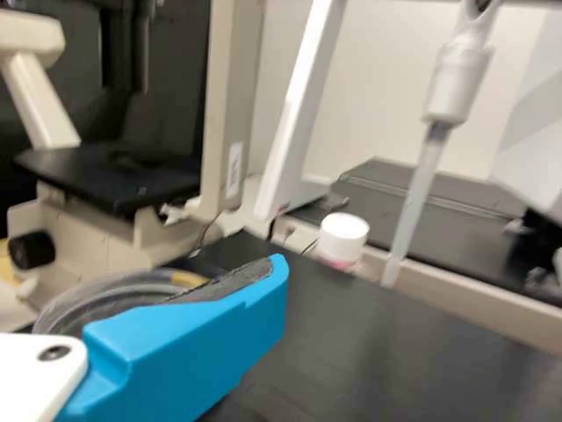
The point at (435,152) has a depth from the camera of 268 mm.
